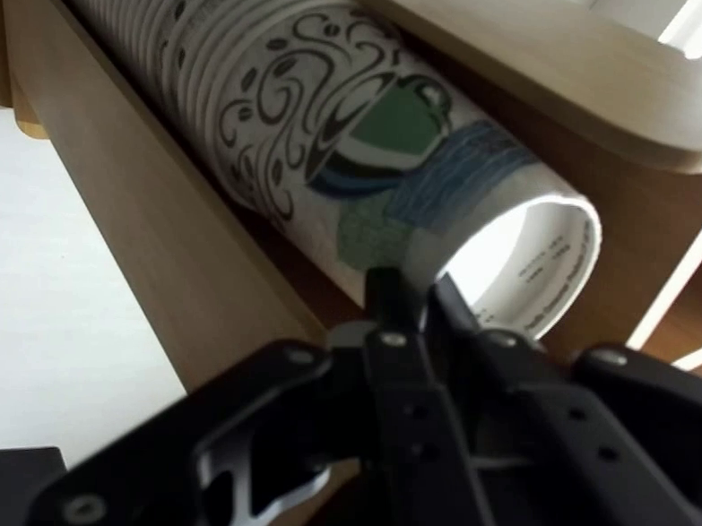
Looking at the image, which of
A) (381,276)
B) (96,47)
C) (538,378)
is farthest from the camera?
(96,47)

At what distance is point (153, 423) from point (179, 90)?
0.165 m

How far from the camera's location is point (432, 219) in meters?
0.173

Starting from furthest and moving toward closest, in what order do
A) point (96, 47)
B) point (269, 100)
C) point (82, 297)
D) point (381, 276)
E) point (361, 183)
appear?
point (82, 297), point (96, 47), point (269, 100), point (361, 183), point (381, 276)

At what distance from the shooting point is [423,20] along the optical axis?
0.199 meters

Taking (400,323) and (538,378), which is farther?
(400,323)

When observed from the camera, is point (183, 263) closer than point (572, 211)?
No

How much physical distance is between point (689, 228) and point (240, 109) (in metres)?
0.139

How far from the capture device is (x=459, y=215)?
170 millimetres

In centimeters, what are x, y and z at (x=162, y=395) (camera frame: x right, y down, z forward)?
(-24.7, 17.4, 84.9)

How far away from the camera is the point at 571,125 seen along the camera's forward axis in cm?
17.0

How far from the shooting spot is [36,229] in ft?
1.930

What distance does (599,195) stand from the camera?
211 mm

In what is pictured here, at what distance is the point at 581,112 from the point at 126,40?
0.188 metres

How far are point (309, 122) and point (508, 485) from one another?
0.430 ft

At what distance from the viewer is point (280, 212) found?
0.206 meters

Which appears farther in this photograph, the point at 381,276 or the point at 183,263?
the point at 183,263

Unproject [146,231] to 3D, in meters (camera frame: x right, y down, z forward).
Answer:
(-0.087, -0.013, 0.273)

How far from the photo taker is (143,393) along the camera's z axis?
2.705 ft

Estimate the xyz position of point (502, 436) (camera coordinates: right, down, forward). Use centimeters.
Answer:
(2.5, 2.9, 11.3)

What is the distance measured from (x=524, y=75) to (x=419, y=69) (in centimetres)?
3.7

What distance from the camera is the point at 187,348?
25.8 centimetres

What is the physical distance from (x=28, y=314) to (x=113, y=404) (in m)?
0.208
